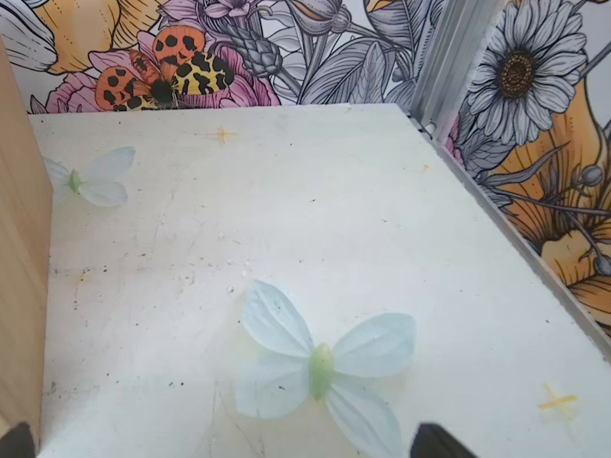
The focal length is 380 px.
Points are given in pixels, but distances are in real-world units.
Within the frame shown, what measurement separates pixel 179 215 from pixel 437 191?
223mm

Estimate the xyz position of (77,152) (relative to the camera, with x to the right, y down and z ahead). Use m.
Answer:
(-0.209, -0.066, 0.318)

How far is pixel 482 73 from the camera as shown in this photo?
1.465 ft

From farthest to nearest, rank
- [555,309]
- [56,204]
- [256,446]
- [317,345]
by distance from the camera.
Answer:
[555,309] → [56,204] → [317,345] → [256,446]

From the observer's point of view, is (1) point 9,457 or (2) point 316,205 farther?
(2) point 316,205

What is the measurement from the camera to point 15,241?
0.552 ft

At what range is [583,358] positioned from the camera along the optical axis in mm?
265

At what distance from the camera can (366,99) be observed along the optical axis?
48.8 centimetres

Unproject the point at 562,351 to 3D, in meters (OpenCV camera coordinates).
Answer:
(0.148, 0.068, 0.266)

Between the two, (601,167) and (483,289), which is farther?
(601,167)

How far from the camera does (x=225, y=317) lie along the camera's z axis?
0.231 m

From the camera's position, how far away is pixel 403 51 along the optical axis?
1.513ft

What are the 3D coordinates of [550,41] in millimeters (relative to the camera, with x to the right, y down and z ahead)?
(201, -149, 376)

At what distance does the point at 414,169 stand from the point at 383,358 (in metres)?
0.194

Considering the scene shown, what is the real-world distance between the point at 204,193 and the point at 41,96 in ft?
0.795

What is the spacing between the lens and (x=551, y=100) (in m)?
0.380

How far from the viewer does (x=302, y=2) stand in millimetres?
394

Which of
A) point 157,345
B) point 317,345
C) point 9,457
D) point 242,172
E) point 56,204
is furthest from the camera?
point 242,172

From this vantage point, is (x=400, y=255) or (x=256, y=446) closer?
(x=256, y=446)

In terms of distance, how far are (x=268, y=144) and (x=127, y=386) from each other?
248 millimetres

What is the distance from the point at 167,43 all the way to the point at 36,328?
304 mm

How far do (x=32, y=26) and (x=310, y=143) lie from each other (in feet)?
0.965

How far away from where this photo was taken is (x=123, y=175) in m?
0.306
